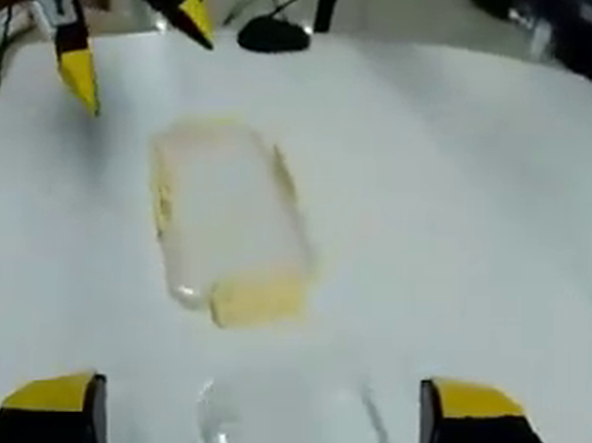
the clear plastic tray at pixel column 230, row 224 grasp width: 0.109 m.
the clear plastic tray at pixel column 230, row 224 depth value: 0.312 m.
